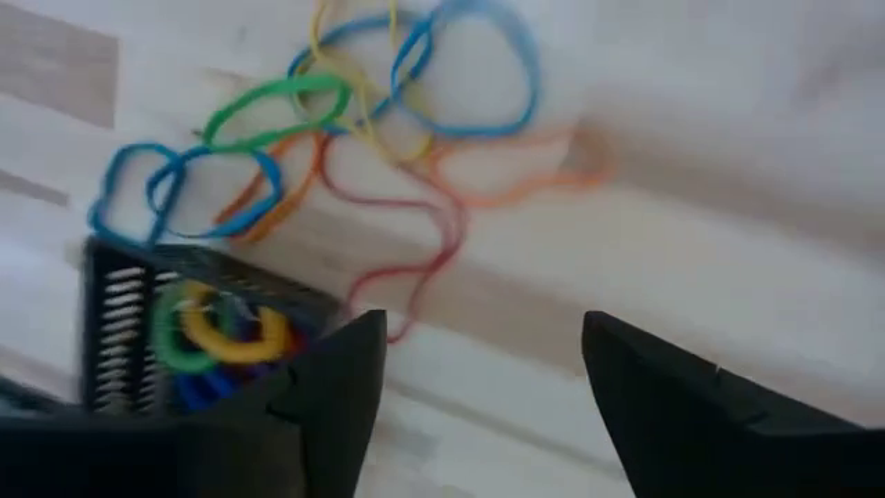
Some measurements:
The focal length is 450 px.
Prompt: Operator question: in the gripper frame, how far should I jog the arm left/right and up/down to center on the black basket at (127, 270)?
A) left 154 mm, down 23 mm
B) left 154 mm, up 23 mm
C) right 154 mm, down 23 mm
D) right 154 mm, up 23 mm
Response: A)

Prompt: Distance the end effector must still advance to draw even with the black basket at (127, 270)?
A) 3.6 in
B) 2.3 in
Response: A)

